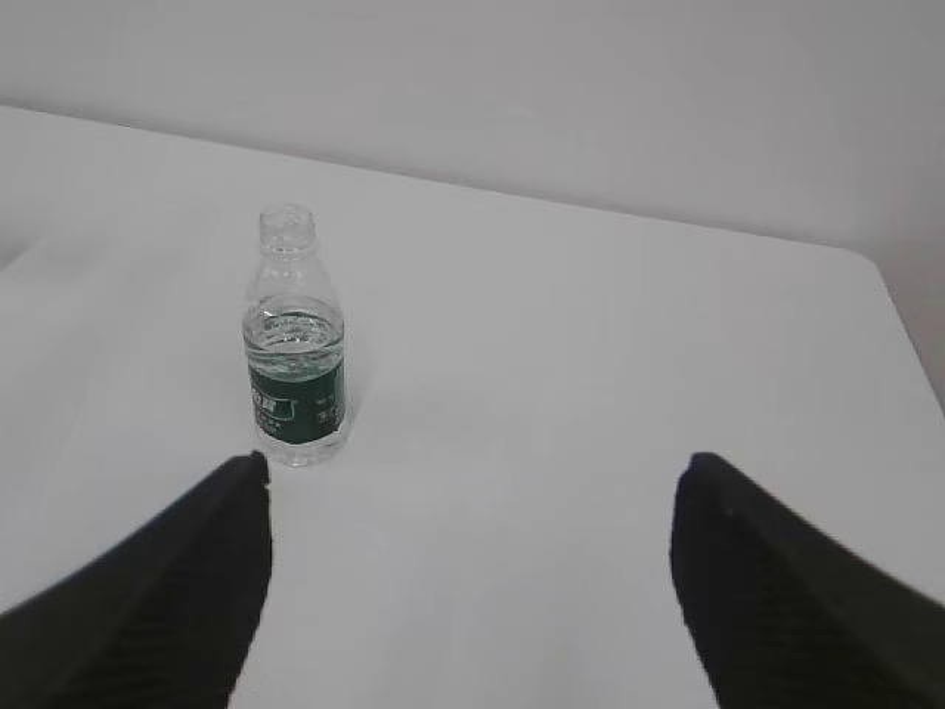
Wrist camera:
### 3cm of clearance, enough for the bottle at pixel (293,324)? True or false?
False

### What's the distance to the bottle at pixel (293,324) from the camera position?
About 41.6cm

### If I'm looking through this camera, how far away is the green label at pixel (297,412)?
About 44.3cm

